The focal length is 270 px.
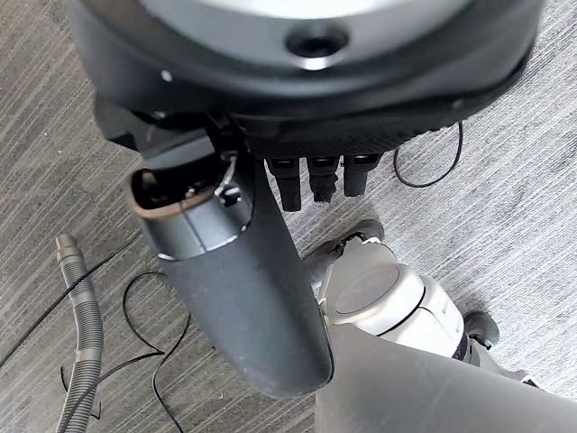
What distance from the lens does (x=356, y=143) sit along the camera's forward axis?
0.220ft

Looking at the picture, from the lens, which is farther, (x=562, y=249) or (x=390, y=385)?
(x=562, y=249)

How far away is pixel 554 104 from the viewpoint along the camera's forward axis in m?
0.470

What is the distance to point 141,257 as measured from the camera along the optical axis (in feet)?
1.911

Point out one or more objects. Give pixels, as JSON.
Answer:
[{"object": "ribbed grey hose", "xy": [81, 334]}]

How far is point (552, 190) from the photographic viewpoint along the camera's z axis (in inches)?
19.16

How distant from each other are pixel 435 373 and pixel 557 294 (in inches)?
23.89

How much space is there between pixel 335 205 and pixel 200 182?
48.6 centimetres

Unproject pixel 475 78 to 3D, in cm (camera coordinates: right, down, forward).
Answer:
(3.4, -2.6, 4.9)

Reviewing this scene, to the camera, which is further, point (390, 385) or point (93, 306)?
point (93, 306)

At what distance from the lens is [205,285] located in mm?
66

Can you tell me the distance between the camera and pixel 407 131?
60 mm

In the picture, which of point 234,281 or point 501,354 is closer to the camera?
point 234,281

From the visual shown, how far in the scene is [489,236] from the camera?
51.0 cm

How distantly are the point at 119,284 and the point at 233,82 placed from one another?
67.4cm

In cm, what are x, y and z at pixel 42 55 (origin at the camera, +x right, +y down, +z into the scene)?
(-52.2, -36.3, 57.4)

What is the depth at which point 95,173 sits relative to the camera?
0.578 metres

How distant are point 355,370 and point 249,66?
0.144 m
